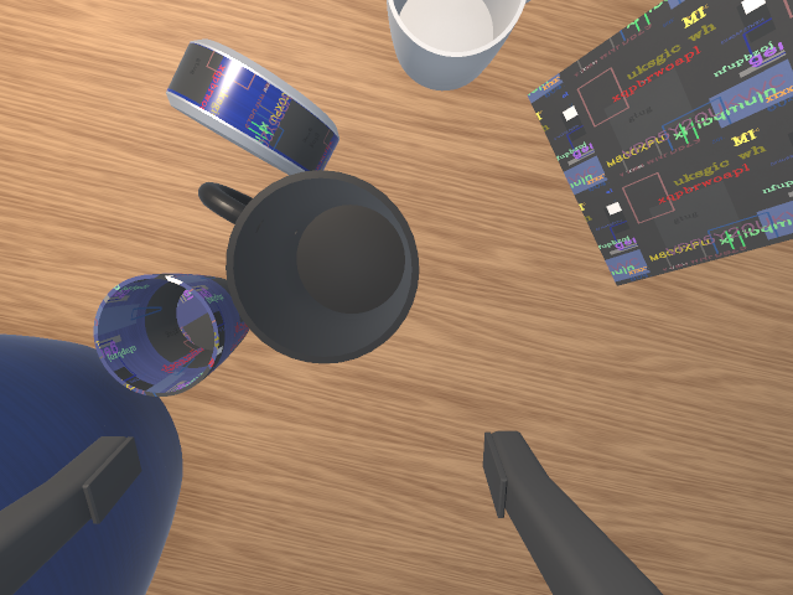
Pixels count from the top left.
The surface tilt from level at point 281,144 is 41 degrees.
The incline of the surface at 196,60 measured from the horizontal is 32 degrees.
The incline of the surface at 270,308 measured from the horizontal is 90 degrees.
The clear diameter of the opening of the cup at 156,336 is 2.3 in.
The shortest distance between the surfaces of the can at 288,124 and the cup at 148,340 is 2.9 in.
